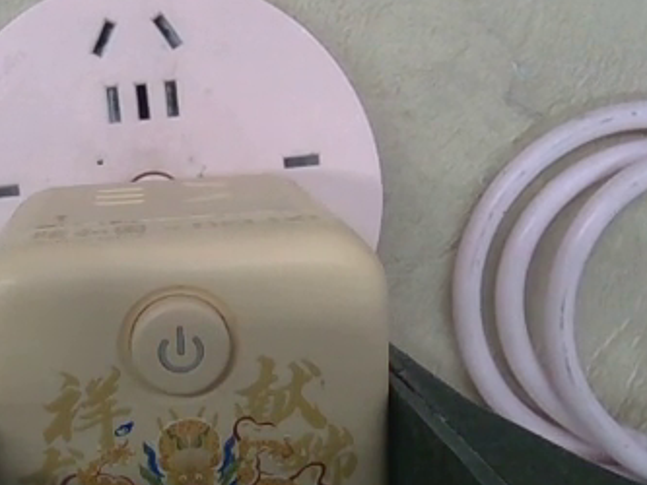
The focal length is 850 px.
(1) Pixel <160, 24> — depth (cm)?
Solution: 17.6
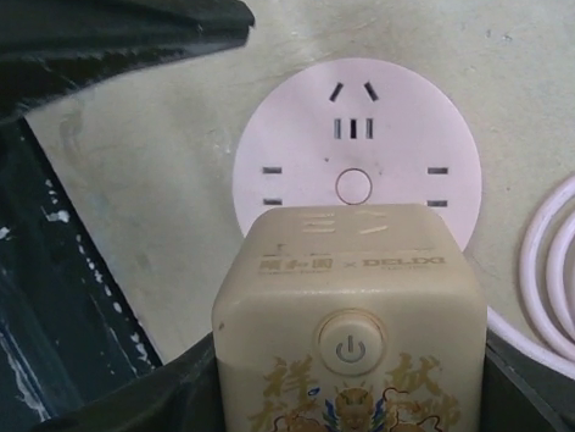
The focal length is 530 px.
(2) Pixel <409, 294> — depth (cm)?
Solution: 10.1
